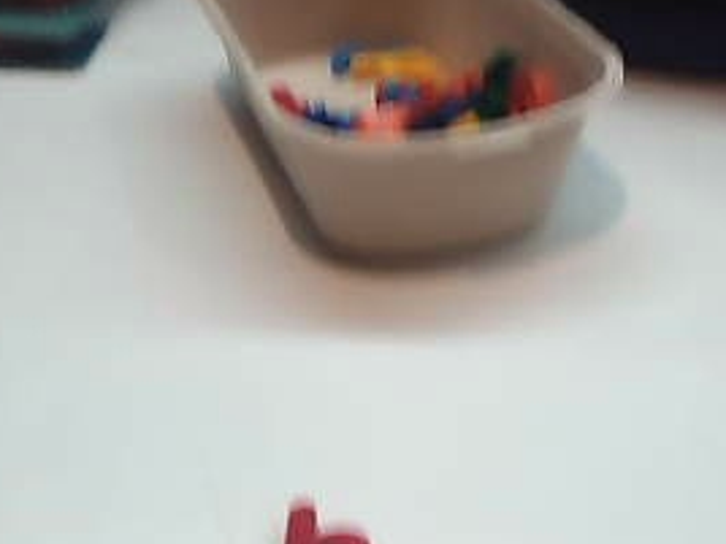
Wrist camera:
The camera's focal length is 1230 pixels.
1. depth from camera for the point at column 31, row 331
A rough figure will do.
0.36 metres, roughly.
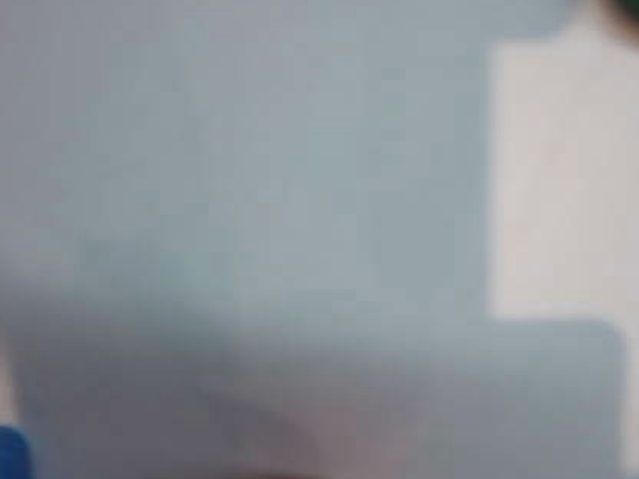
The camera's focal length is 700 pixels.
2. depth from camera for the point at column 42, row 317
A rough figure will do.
0.11 metres, roughly.
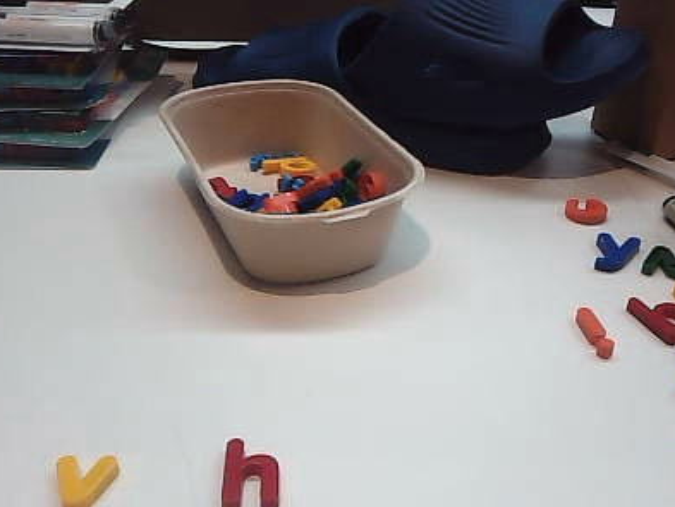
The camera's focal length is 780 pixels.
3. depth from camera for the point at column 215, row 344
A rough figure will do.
0.36 metres, roughly.
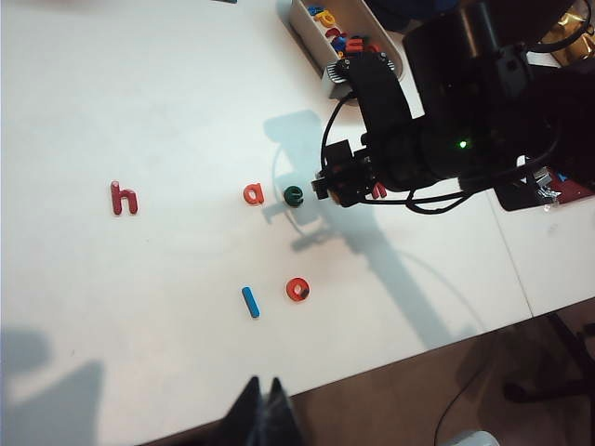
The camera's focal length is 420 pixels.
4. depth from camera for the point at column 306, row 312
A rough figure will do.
0.44 metres, roughly.
